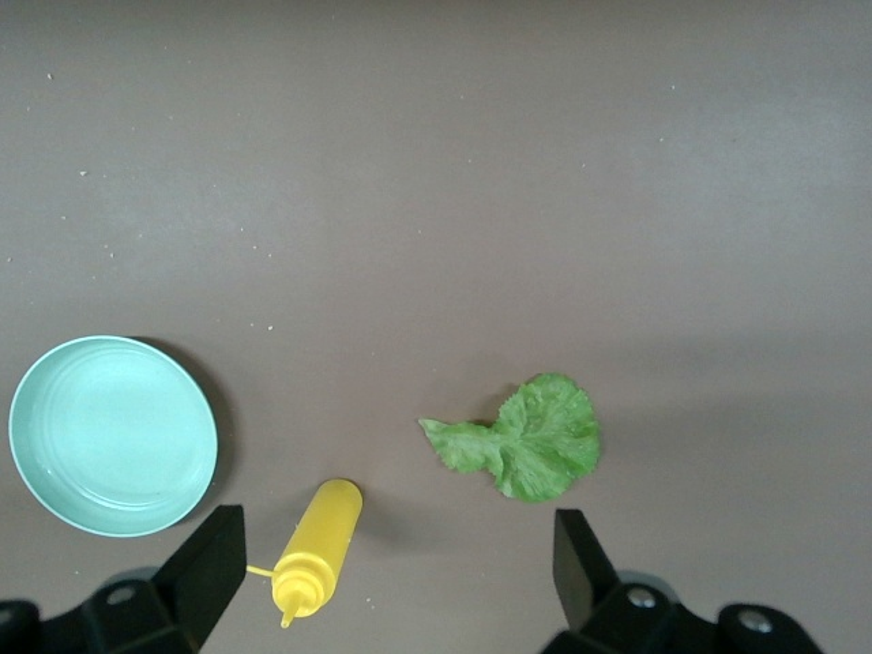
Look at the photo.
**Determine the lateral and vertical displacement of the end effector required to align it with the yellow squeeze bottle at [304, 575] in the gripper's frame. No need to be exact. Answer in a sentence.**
In the gripper frame, pointing the fingers straight at the yellow squeeze bottle at [304, 575] calls for a shift of 8 centimetres left and 14 centimetres down.

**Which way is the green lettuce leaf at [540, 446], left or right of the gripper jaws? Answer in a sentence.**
The green lettuce leaf at [540, 446] is positioned to the gripper's right.

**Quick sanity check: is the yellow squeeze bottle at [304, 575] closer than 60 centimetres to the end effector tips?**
Yes.

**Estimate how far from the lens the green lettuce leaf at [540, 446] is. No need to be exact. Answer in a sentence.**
Judging by eye, the green lettuce leaf at [540, 446] is 50 centimetres from the camera.

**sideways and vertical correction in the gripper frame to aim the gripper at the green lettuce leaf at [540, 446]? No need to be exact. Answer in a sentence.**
The sideways and vertical offset from the gripper's axis to the green lettuce leaf at [540, 446] is 11 centimetres right and 9 centimetres down.

